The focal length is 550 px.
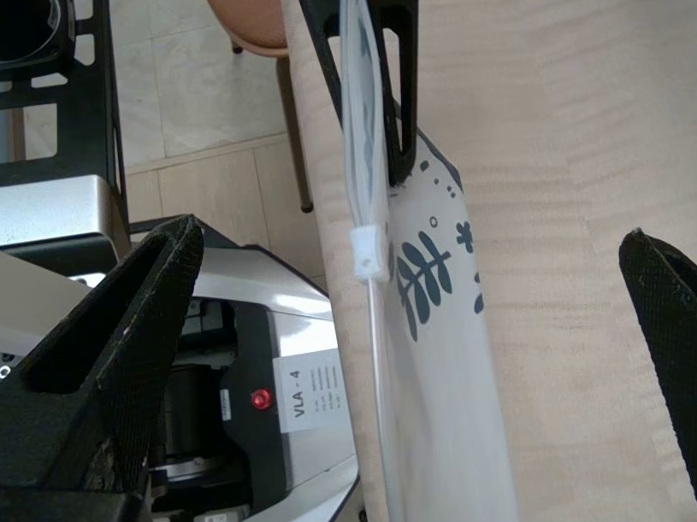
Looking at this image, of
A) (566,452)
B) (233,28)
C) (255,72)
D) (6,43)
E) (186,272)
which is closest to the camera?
(186,272)

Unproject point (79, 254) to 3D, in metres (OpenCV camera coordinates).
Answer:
(-0.226, -0.006, 0.469)

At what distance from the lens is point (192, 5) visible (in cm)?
143.3

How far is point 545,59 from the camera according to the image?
301mm

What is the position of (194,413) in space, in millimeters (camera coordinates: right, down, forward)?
(-231, 230, 836)

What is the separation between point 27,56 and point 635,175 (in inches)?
20.62

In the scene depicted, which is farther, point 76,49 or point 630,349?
point 76,49

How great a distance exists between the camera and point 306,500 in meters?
0.752

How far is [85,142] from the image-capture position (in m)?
0.502

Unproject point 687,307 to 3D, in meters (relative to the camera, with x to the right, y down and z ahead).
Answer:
(0.058, 0.008, 0.092)

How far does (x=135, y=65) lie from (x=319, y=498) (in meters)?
1.155

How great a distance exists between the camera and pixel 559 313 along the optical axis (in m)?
0.258

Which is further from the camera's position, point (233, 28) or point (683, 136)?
point (233, 28)

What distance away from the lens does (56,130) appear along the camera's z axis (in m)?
0.524

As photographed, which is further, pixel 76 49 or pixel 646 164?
pixel 76 49

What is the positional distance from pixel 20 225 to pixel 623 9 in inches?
18.80

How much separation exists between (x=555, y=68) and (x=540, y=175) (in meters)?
0.067

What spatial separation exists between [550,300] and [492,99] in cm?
11.4

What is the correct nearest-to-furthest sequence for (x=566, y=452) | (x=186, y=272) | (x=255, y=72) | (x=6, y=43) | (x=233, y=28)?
(x=186, y=272)
(x=566, y=452)
(x=6, y=43)
(x=233, y=28)
(x=255, y=72)

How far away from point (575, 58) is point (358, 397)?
21.9cm

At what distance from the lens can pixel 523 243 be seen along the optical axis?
0.270 m

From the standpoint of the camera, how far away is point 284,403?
797mm

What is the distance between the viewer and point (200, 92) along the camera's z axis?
133.8cm
